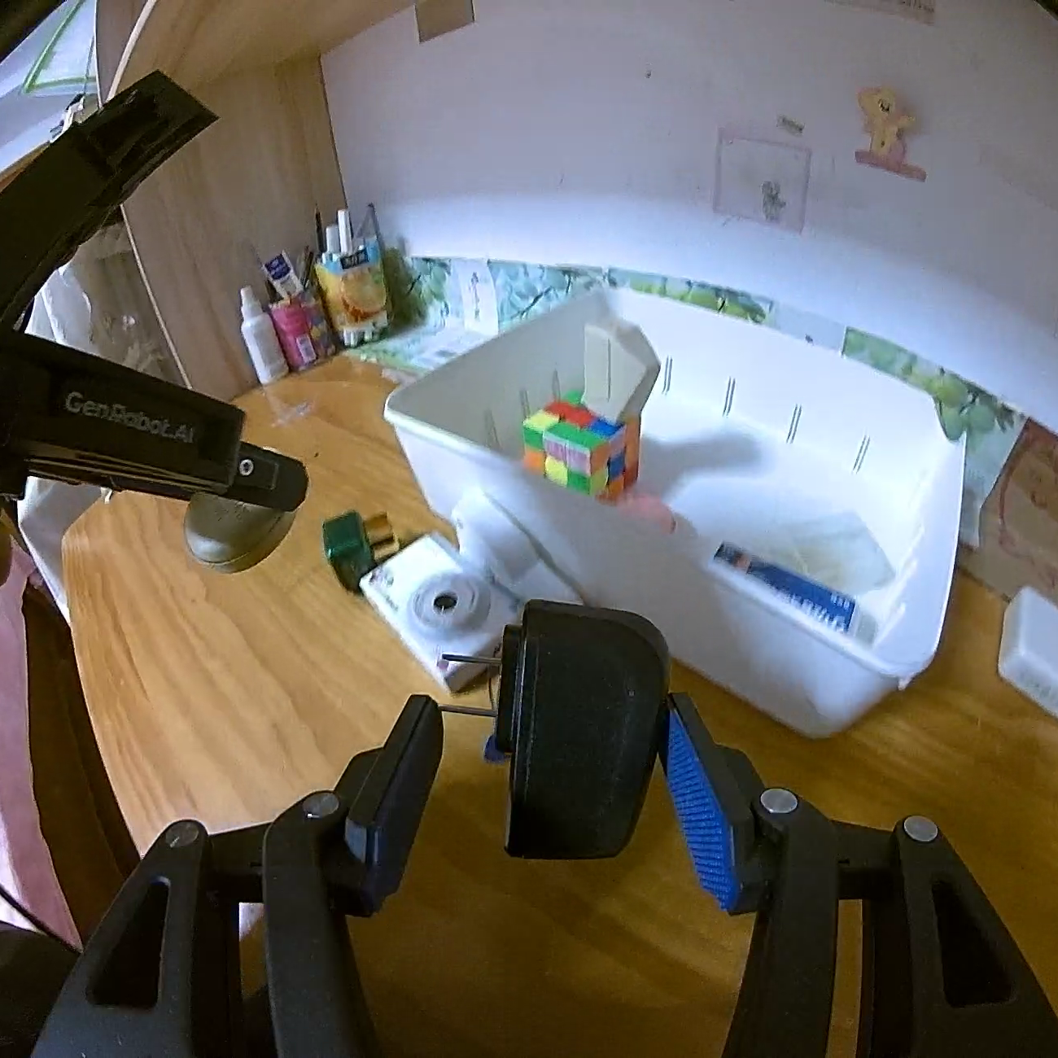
<question>Quick check: width of the black plug adapter (cm)? Leave out the unit.</question>
<answer>3.8</answer>
<question>What's farther from the viewpoint: the black plug adapter or the white bin?</question>
<answer>white bin</answer>
